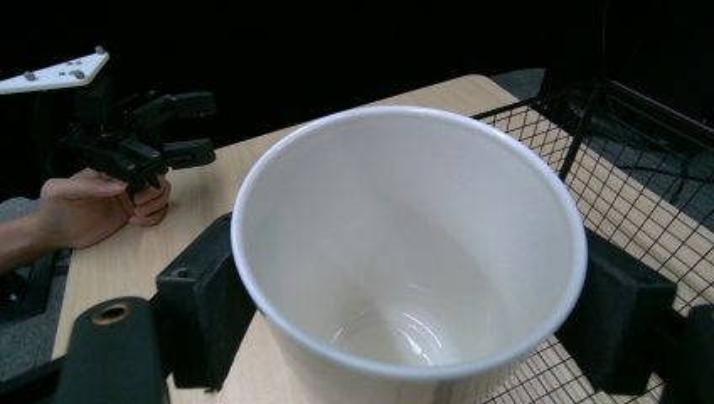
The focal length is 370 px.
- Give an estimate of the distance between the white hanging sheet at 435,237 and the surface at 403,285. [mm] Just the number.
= Not found
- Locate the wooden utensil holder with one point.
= Can't see any wooden utensil holder
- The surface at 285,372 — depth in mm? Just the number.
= 293
